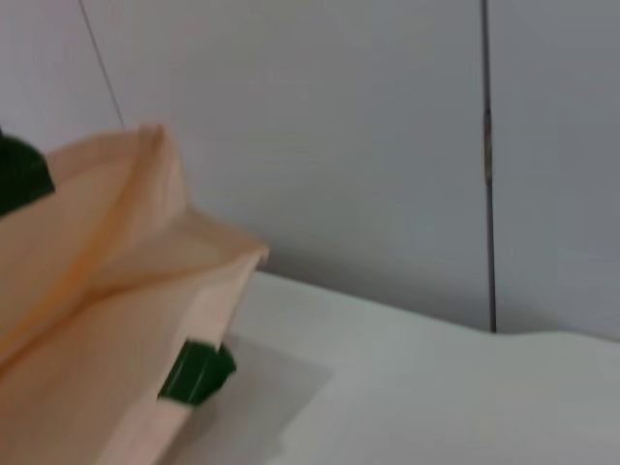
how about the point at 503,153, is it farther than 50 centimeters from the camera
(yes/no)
No.

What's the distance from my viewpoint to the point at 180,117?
55.9 centimeters.

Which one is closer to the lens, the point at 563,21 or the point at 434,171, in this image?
The point at 563,21.

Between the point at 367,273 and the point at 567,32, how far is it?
25.9 centimeters.

